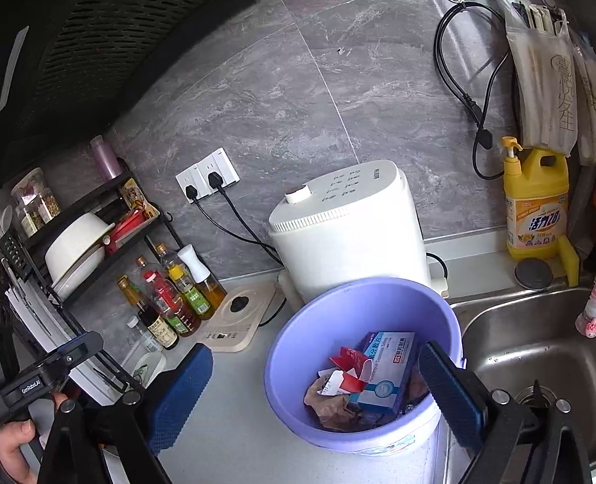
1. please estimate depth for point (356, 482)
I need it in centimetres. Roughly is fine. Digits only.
21
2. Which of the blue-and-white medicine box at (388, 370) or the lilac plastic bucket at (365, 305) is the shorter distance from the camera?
blue-and-white medicine box
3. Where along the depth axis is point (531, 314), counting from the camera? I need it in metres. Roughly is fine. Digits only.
0.32
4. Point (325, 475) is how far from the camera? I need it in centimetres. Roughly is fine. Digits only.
24
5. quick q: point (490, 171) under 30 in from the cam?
Yes.
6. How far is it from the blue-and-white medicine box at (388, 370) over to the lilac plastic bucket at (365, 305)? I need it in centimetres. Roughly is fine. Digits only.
9
